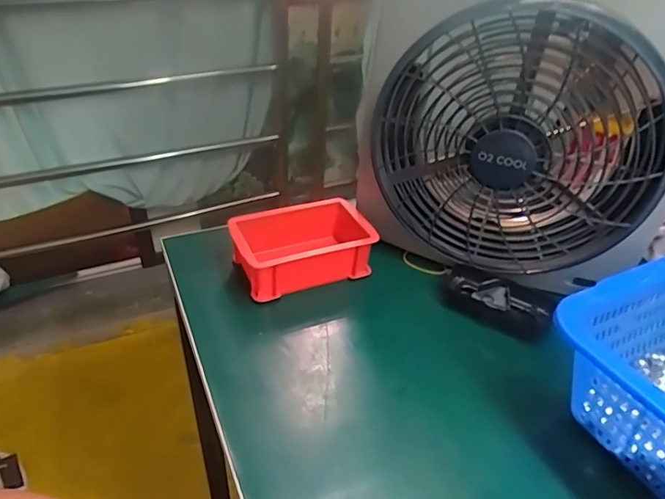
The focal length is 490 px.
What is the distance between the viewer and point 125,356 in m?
1.55

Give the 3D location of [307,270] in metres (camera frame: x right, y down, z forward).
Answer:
(-0.027, 0.022, 0.514)

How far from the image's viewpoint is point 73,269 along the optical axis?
4.951 feet

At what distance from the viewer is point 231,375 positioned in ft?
1.49

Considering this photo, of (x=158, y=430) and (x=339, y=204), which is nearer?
(x=339, y=204)

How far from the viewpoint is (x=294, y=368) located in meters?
0.45

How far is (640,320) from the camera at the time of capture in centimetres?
42.6

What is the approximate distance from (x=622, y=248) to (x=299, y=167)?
1.27 m

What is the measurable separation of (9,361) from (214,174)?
2.885 ft

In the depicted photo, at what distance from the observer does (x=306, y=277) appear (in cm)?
52.0

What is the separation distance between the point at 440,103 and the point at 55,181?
1204 millimetres

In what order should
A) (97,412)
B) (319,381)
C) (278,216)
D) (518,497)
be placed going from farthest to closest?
(97,412)
(278,216)
(319,381)
(518,497)

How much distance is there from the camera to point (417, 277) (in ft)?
1.85

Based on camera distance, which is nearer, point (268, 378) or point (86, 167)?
point (268, 378)

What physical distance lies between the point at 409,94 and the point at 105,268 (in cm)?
135.3

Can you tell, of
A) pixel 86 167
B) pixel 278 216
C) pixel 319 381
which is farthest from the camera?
pixel 86 167

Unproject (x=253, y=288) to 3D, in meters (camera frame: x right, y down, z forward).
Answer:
(-0.084, 0.041, 0.509)

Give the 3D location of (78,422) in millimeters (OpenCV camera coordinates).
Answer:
(-785, 534, 1456)

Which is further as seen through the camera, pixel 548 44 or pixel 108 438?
pixel 108 438

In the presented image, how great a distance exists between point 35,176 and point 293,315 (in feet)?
3.69

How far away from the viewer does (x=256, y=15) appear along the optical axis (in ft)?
3.75

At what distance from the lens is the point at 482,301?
522mm

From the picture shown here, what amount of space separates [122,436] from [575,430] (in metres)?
1.39
